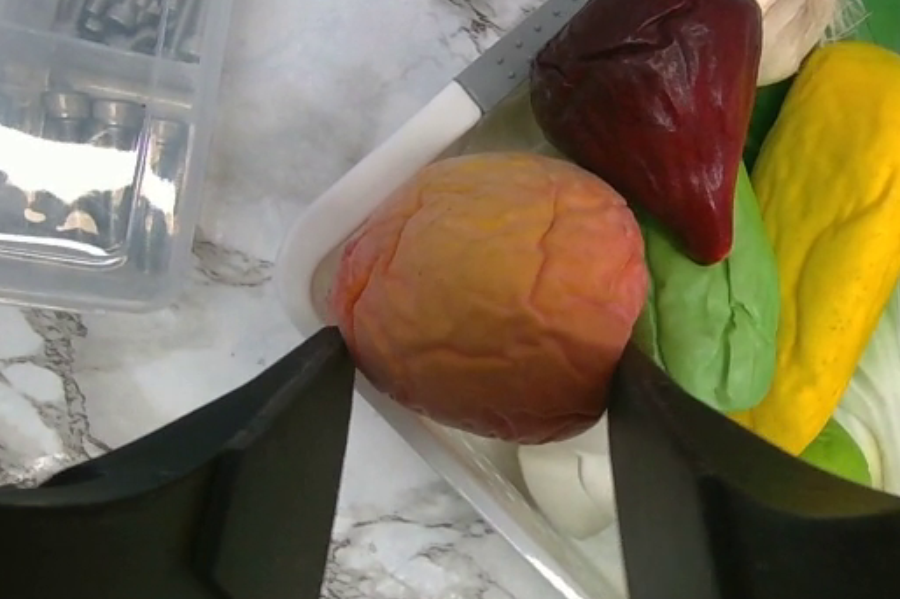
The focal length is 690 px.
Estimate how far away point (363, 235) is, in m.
0.14
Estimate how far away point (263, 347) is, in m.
0.23
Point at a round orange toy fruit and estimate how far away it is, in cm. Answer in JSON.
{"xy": [487, 295], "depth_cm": 12.3}
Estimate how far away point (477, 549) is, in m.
0.26
